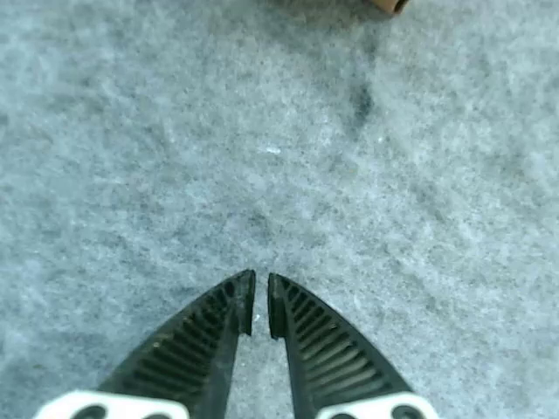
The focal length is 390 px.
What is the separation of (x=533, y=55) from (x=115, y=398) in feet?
0.590

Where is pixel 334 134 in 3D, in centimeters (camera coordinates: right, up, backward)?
(1.6, 2.7, -14.1)

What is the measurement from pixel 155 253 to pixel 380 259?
0.249ft

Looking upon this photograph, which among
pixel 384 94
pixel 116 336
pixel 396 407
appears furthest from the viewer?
pixel 384 94

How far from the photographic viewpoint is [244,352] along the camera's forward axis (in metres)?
0.129

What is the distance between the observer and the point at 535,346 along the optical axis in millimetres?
144

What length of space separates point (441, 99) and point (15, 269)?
0.510ft

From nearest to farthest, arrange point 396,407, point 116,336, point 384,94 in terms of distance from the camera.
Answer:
point 396,407
point 116,336
point 384,94

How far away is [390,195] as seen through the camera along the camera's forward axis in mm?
141

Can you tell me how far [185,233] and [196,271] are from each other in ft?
0.043

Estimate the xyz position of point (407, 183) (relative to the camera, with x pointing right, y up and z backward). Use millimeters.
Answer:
(43, 10, -142)

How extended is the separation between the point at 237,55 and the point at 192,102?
0.076ft

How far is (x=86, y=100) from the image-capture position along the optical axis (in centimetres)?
12.9

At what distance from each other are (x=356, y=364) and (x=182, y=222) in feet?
0.240

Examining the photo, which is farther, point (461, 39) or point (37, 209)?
point (461, 39)

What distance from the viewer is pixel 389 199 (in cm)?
14.1

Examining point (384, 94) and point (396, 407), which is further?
point (384, 94)

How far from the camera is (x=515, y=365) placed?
14.2cm

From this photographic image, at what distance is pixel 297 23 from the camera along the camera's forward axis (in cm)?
14.3

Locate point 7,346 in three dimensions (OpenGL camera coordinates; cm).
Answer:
(-8.6, -4.1, -11.9)

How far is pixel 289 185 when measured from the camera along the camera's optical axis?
0.448 ft

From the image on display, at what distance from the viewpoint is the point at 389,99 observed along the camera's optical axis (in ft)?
0.475

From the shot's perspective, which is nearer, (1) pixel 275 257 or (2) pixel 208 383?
(2) pixel 208 383
